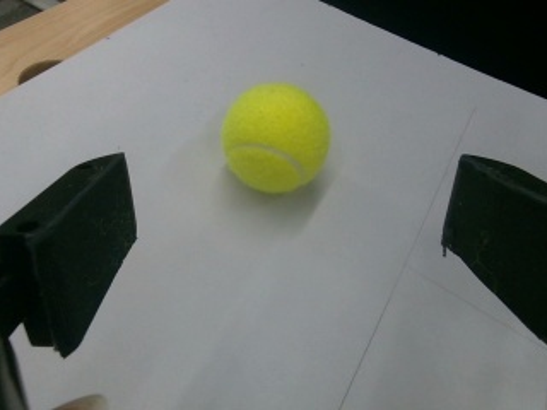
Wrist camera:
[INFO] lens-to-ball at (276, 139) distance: 0.20 meters.
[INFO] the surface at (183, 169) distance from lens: 0.25 meters.
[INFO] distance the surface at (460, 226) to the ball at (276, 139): 0.12 meters.
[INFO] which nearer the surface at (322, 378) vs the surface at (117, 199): The surface at (117, 199).
